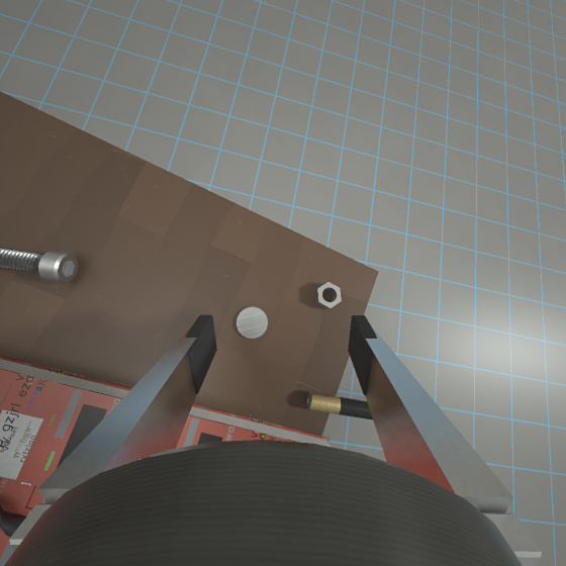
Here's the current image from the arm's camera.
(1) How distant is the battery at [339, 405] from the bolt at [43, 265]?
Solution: 190 mm
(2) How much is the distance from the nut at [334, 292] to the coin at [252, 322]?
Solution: 61 mm
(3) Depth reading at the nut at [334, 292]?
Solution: 177 mm
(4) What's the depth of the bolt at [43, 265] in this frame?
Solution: 140 mm
